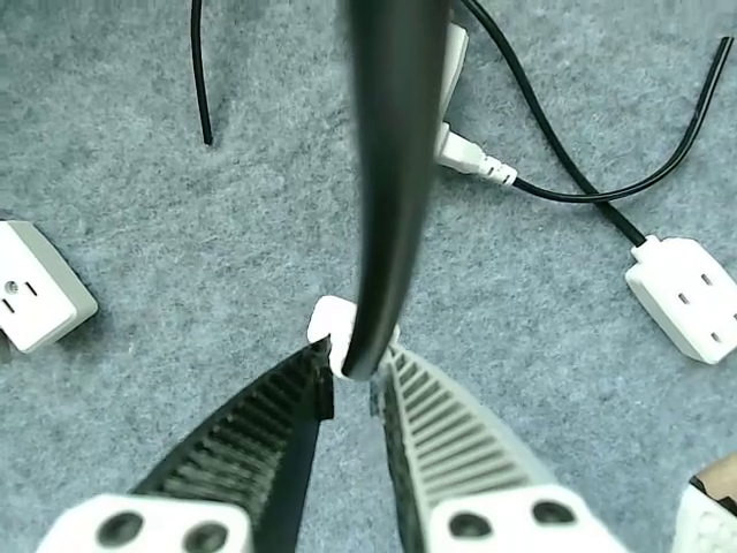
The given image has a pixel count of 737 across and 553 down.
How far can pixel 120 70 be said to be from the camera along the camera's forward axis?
21.3 cm

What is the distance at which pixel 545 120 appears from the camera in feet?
0.71

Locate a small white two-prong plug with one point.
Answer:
[335,328]

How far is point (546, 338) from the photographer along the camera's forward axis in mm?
234

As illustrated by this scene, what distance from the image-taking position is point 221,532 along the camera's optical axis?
72 mm

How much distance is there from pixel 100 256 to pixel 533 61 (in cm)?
20.0

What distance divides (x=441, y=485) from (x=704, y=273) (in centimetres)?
18.4

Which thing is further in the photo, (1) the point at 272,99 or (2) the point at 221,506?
(1) the point at 272,99

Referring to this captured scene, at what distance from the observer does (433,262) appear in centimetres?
22.8

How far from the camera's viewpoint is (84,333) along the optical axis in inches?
9.03

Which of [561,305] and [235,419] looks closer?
[235,419]

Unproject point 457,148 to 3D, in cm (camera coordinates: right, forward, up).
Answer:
(3.4, 19.7, 4.9)

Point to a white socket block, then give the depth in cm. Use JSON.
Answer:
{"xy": [690, 295], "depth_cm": 21.3}

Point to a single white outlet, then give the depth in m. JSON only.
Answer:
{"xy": [35, 289], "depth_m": 0.206}

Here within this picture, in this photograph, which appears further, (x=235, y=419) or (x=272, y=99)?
(x=272, y=99)

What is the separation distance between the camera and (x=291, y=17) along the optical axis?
211mm

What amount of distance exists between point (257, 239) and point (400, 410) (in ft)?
0.46

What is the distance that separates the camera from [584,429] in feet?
0.79

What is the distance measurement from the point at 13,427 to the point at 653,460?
0.964ft

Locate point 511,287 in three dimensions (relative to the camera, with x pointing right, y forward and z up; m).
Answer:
(0.063, 0.230, -0.005)
